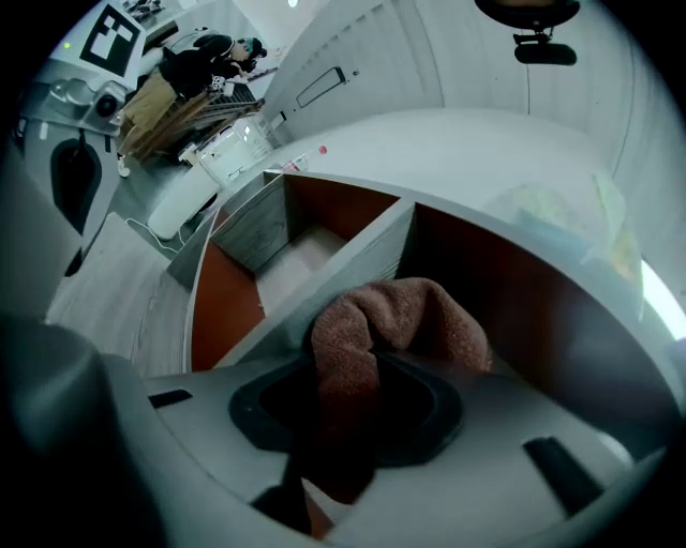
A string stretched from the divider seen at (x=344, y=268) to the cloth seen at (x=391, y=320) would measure 4 cm.
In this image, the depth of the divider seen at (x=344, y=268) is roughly 9 cm.
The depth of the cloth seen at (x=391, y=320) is 9 cm.
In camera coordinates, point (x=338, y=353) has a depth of 8 cm.
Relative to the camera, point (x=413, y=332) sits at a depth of 9 cm.
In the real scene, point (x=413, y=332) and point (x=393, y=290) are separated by 3 cm, point to point.
